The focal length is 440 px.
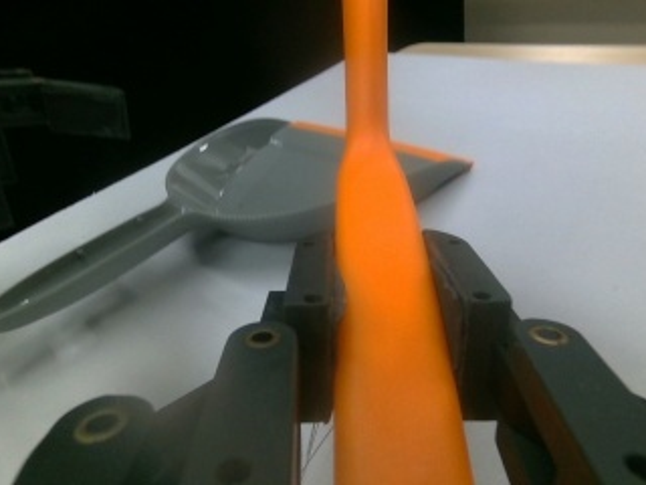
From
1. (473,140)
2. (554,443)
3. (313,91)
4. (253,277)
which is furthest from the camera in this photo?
(313,91)

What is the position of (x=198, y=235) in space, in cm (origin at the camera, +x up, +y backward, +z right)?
(0.5, -28.3, -7.9)

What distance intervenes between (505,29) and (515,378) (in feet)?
5.209

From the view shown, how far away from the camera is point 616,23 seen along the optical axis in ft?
3.839

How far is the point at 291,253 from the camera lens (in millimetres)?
244

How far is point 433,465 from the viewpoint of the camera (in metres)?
0.064

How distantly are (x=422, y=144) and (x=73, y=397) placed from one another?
25.2 centimetres

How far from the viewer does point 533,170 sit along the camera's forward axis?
9.71 inches

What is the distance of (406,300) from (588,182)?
192mm

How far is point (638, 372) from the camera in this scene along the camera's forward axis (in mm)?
141

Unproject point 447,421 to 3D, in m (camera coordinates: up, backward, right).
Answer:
(-0.028, -0.069, 0.020)

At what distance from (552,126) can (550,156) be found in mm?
40

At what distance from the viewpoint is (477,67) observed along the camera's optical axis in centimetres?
39.1

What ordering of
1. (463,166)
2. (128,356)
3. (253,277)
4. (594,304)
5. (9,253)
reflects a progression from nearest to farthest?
1. (594,304)
2. (128,356)
3. (253,277)
4. (463,166)
5. (9,253)

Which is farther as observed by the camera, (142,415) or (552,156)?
(552,156)

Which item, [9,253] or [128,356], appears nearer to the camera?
[128,356]

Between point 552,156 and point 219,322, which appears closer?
point 219,322

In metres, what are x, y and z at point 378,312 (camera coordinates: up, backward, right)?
(-0.013, -0.083, 0.011)

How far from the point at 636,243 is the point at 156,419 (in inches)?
7.97

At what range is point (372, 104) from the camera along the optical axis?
129 millimetres

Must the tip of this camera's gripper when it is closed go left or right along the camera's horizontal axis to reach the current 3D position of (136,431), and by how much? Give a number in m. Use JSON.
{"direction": "left", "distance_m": 0.037}

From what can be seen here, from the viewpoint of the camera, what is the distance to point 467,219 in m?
0.228

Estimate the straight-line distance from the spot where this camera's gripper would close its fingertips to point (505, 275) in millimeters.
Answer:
103

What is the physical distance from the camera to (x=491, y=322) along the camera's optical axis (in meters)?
0.074

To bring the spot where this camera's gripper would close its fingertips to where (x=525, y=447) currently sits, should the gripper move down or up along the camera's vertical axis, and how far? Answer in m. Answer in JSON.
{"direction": "down", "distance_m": 0.025}

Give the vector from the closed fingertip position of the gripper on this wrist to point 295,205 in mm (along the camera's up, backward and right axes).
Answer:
(30, -168, -30)

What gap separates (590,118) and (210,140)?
0.868ft
